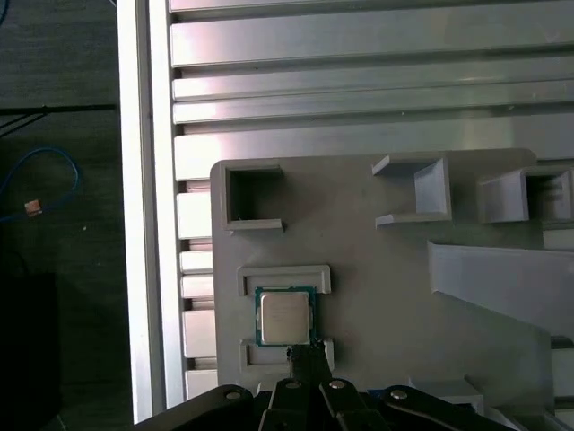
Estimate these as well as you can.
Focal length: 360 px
A string stretched from the cpu at (285,316) to the point at (439,171) would measure 5 inches.
A string stretched from the point at (433,139) to the point at (413,27) would measure 3 inches.
A string stretched from the point at (308,320) to the point at (104,341) would measure 43 inches.
